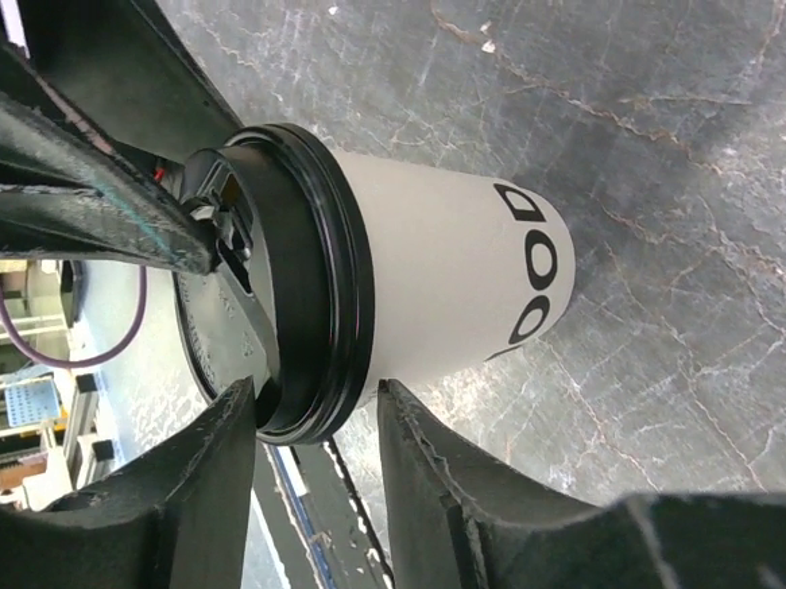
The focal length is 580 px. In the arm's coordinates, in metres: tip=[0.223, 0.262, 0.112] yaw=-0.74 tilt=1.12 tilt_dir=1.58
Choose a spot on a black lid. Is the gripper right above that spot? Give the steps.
Black lid: at (277, 316)
Spot straight below the gripper: (560, 343)
Error right in the image ≈ 0.008 m (as if seen from straight overhead; perspective puts the point's pixel left of the landing spot)
Error up in the image ≈ 0.022 m
Image right, in the arm's axes = (cos(yaw), sin(yaw)) = (cos(-0.74), sin(-0.74)) = (0.738, -0.674)
Image up, in the arm's axes = (-sin(yaw), cos(yaw)) = (0.674, 0.738)
Move = error right · image right + error up · image up = 0.008 · (0.738, -0.674) + 0.022 · (0.674, 0.738) = (0.021, 0.011) m
Target = tip + move = (0.223, 0.262) + (0.021, 0.011) = (0.244, 0.273) m
Length of the move = √(0.021² + 0.011²) = 0.024 m
Lined up (within 0.02 m)? 0.024 ≥ 0.02, so no
